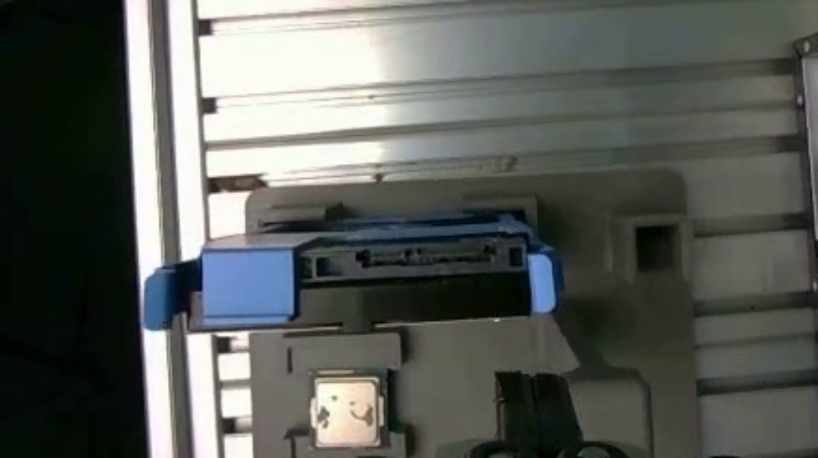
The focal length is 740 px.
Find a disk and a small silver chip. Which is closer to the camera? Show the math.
Disk: at (399, 279), depth ≈ 21.7 cm
Small silver chip: at (350, 408), depth ≈ 34.6 cm
Depths: 21.7 < 34.6
Closer: disk
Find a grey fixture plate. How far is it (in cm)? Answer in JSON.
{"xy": [641, 337], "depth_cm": 36.5}
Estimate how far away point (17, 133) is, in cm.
117.1
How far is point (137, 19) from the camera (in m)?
0.369
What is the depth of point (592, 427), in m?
0.223
